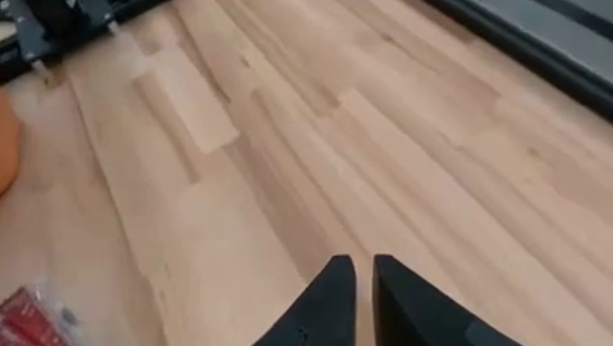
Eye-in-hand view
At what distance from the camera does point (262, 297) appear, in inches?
It's 15 in away.
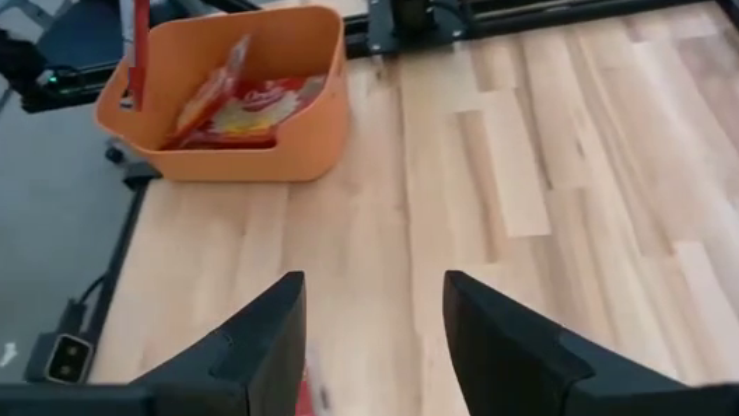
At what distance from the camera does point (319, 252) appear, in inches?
It's 19 in away.
